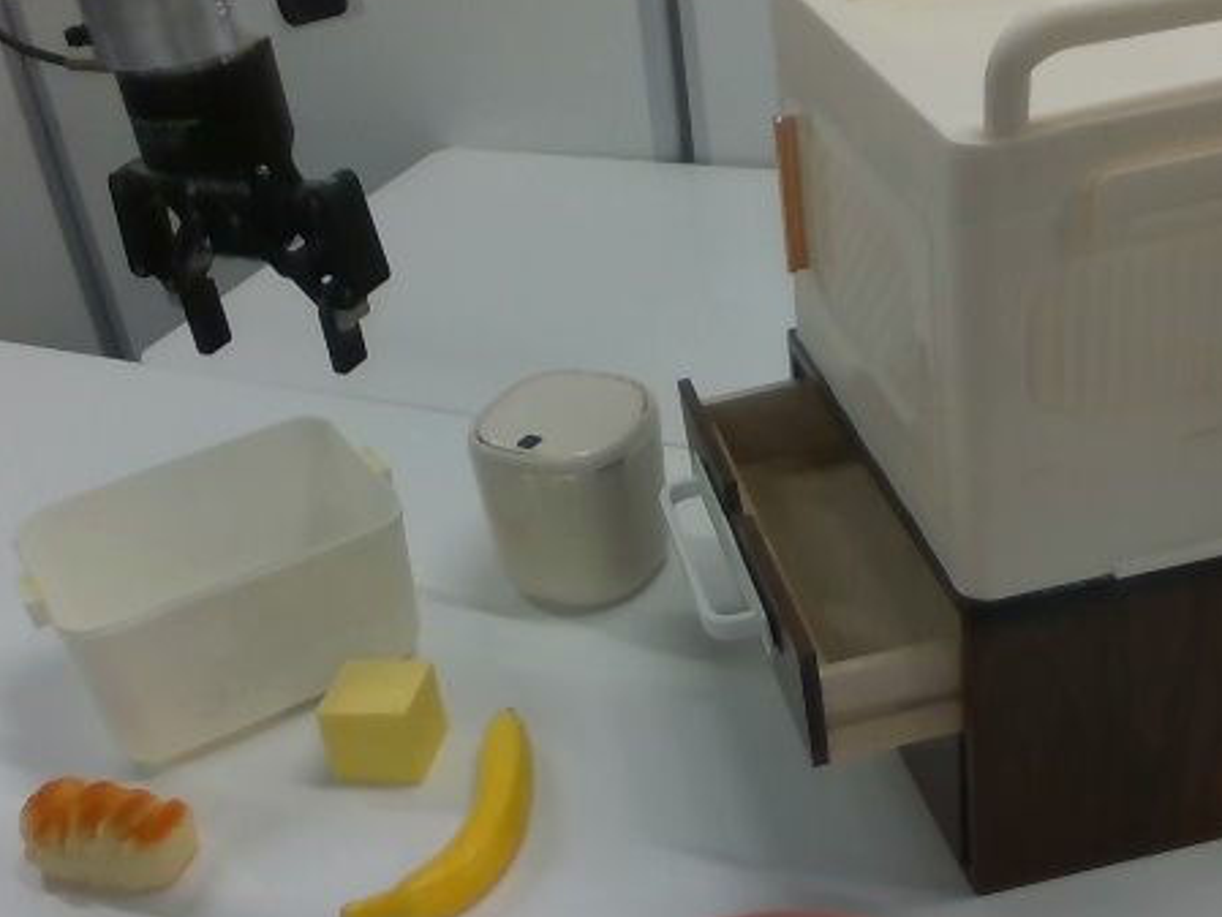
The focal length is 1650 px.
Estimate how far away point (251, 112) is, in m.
0.779
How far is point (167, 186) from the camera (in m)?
0.832
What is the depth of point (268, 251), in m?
0.815
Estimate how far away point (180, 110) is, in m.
0.767
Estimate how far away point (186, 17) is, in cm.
73.9
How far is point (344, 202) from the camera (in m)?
0.797
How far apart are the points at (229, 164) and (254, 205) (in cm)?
3.1
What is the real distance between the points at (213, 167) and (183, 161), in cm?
1.4
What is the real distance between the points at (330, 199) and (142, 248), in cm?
13.6
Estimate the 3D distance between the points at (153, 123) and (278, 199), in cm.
6.7
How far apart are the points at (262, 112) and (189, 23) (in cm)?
5.8
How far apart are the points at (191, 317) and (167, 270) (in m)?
0.028
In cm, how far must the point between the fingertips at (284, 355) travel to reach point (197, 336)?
5.0
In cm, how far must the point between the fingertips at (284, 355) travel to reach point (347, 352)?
5.2
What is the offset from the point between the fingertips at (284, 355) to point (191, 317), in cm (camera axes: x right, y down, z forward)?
-4.9, -2.0, 0.0
